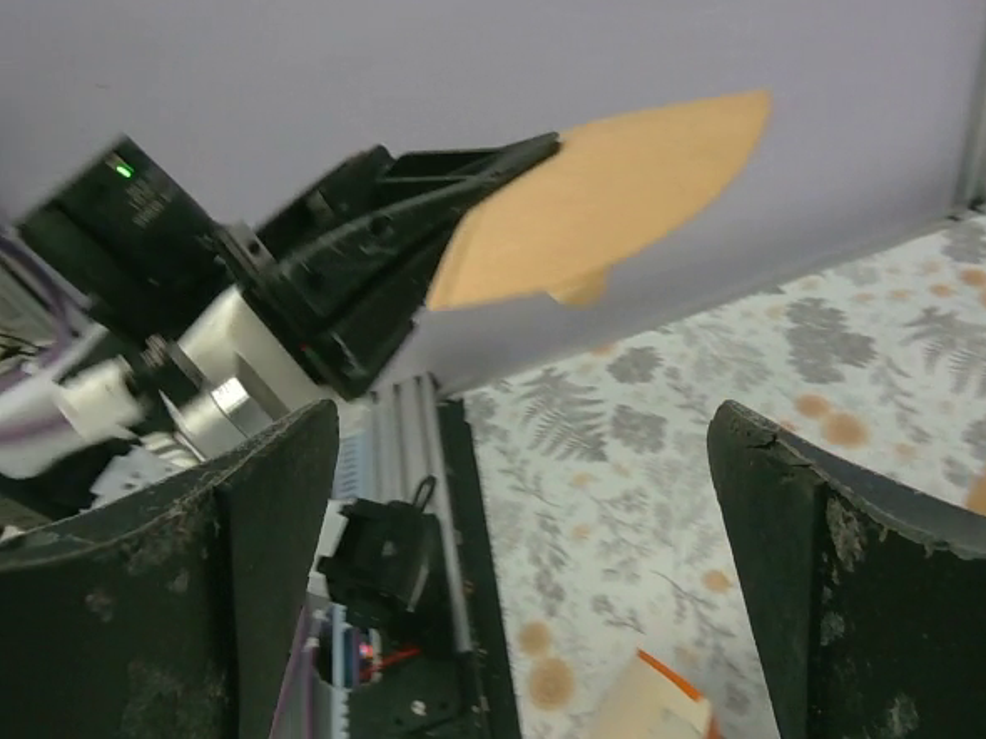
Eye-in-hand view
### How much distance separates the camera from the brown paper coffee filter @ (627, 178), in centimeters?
23

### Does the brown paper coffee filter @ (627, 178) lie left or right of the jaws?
right

